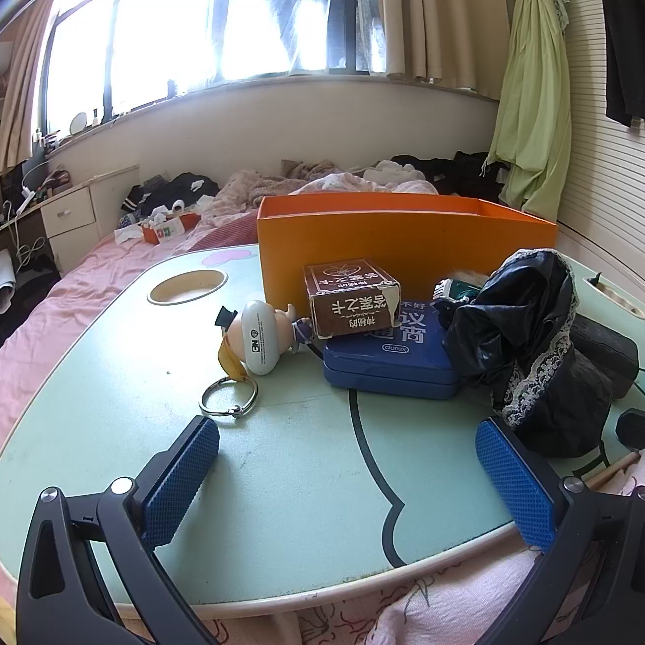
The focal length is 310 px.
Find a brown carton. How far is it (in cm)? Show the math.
Position in the image: (354, 296)
Edge pixels: (309, 303), (399, 289)
Size in the image = √((399 - 309)² + (303 - 289)²) = 91 px
True size ≈ 4.1 cm
Distance = focal length · true size / size in the image = 310 · 4.1 / 91 = 14.0 cm
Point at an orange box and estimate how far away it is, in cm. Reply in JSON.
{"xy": [417, 238], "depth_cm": 17.9}
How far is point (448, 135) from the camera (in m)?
1.011
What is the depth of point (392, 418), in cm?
12.8
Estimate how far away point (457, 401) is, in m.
0.135
